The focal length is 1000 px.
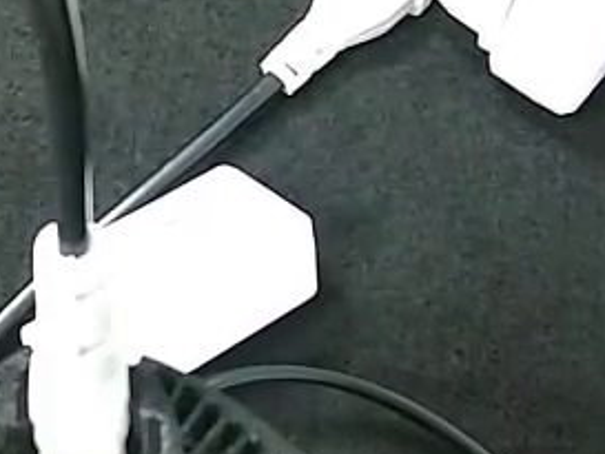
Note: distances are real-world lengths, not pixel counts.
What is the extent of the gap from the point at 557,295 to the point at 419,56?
60 millimetres

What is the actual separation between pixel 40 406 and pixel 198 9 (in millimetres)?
133

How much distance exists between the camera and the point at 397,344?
0.202 meters

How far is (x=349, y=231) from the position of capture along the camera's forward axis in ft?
0.693

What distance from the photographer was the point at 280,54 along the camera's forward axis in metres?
0.220

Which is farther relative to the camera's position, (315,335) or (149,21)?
(149,21)

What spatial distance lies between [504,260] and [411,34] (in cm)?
5.6

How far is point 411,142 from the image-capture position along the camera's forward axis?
0.218 m

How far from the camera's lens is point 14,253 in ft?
0.692

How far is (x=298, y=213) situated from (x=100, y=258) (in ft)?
0.253

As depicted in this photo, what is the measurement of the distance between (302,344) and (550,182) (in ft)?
0.202

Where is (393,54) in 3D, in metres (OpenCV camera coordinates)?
(0.020, -0.038, 0.226)

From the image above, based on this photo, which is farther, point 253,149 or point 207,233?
point 253,149

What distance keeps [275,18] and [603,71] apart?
2.80 inches

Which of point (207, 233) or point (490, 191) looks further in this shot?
point (490, 191)

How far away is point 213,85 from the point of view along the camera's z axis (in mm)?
225

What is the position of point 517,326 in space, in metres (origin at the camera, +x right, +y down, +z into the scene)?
(0.042, 0.020, 0.204)

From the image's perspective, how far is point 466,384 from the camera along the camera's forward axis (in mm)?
200

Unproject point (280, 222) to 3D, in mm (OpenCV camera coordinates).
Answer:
(-4, -1, 191)

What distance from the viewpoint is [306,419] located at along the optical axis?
19.7 centimetres

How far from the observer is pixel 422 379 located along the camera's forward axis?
7.87 inches
